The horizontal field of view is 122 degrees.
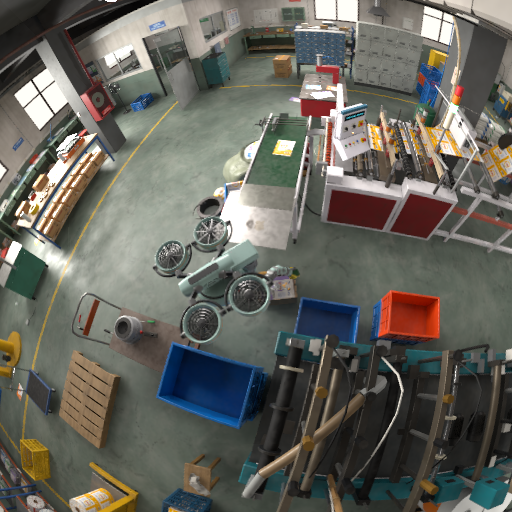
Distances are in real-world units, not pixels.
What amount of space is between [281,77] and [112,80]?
5.374 meters

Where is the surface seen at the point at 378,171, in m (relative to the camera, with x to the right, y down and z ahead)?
(1.340, -0.924, 2.276)

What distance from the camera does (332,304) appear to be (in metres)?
2.226

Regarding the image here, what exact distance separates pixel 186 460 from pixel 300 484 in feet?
4.859

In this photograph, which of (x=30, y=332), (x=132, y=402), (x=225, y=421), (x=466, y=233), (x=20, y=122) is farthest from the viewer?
(x=20, y=122)

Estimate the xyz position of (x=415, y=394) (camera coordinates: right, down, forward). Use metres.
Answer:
(1.130, 0.981, 1.234)

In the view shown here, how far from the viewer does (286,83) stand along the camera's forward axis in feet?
16.601

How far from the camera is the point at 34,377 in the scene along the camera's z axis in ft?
7.545

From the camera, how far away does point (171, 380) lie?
5.555 feet

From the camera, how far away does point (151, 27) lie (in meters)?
3.702

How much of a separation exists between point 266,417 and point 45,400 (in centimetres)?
344.5

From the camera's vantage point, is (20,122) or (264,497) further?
(20,122)

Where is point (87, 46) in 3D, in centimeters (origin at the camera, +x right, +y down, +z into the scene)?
(-515.2, -640.5, 396.4)

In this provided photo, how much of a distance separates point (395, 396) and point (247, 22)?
1088.0 cm

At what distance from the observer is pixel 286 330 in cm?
245.0

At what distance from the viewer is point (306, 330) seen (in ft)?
7.898

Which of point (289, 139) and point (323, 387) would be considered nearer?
point (323, 387)

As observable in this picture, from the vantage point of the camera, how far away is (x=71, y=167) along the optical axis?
3.477 metres

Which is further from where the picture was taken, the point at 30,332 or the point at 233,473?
the point at 30,332

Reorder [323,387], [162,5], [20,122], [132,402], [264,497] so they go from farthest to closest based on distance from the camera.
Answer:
[20,122], [162,5], [132,402], [264,497], [323,387]

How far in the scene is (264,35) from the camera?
19.530 ft

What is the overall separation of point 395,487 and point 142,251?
12.893 ft

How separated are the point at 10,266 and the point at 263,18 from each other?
10449 mm
